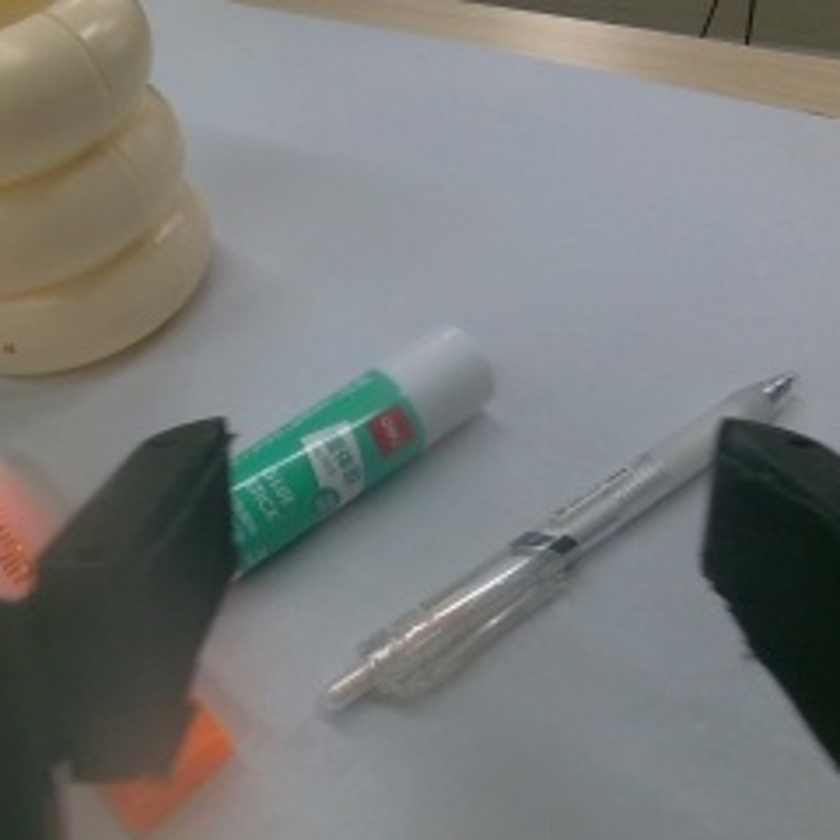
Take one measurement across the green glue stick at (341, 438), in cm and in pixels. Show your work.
Real span ≈ 2.3 cm
Edge pixels: (319, 406), (373, 484)
Span in the image = sqrt((373 - 319)^2 + (484 - 406)^2) = 95 px
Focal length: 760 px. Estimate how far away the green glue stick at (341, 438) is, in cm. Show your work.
Distance = focal length * real span / span in the image = 760 * 2.3 / 95 = 18.4 cm
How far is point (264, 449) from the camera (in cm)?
18.2
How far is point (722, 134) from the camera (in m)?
0.30
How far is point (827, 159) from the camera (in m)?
0.28
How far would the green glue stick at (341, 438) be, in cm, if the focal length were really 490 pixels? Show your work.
Distance = focal length * real span / span in the image = 490 * 2.3 / 95 = 11.9 cm
